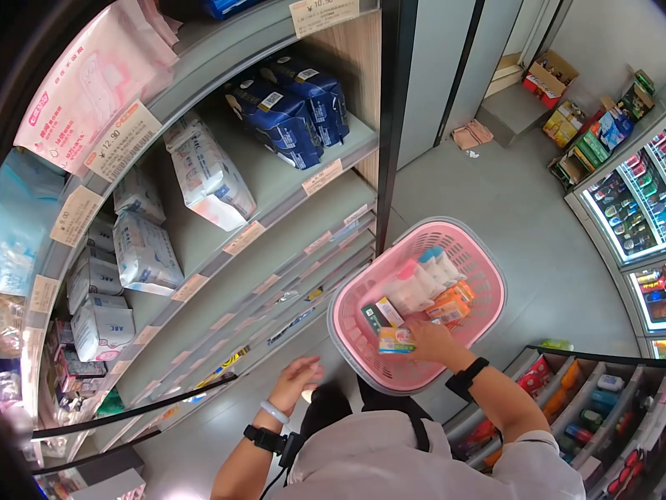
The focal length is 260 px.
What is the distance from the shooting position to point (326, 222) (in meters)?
0.451

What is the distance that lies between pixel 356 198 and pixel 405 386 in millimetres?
416

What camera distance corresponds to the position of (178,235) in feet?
1.074

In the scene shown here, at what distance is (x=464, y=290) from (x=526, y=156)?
1293 mm

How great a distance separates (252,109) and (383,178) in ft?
0.744

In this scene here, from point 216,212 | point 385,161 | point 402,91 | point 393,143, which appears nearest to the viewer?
point 402,91

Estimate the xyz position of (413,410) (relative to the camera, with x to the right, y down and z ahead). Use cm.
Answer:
(15.3, 32.1, 41.9)

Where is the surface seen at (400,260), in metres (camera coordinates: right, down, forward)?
(0.196, 0.029, 0.728)

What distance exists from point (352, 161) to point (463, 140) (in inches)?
56.36

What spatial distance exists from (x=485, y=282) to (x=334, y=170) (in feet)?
1.616

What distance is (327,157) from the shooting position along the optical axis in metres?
0.307

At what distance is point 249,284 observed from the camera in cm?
44.1

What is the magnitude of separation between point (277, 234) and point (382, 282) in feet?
1.416

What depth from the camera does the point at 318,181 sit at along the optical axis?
0.307m

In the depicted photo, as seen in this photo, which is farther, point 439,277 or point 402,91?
point 439,277

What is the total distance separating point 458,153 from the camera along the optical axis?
4.462 ft

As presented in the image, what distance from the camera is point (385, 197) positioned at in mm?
452

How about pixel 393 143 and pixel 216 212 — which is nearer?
pixel 216 212

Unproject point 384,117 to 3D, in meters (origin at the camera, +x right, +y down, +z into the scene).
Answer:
(0.054, -0.149, 0.256)

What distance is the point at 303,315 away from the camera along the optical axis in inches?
43.56

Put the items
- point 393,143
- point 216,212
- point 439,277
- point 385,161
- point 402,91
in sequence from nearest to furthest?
point 402,91
point 216,212
point 393,143
point 385,161
point 439,277

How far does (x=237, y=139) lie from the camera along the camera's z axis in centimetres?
36.9
